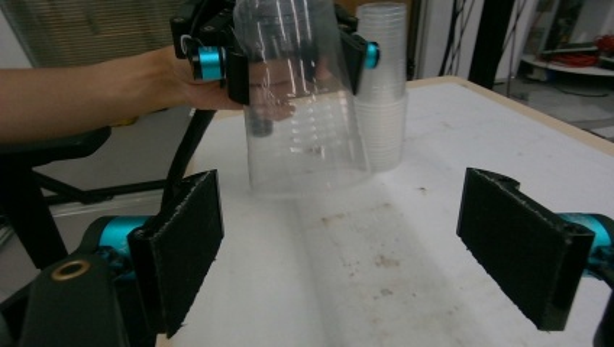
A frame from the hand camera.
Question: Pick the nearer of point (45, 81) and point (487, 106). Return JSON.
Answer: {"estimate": "point (45, 81)"}

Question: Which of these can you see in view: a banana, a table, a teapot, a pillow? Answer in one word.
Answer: Table

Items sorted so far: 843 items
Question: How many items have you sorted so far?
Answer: 843 items

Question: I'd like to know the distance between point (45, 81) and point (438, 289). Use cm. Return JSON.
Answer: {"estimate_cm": 40.4}

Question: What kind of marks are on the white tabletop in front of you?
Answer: Brownish stains and smudges

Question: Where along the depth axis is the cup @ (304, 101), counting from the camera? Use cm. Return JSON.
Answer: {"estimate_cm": 13.0}

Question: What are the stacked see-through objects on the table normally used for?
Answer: Holding drinks

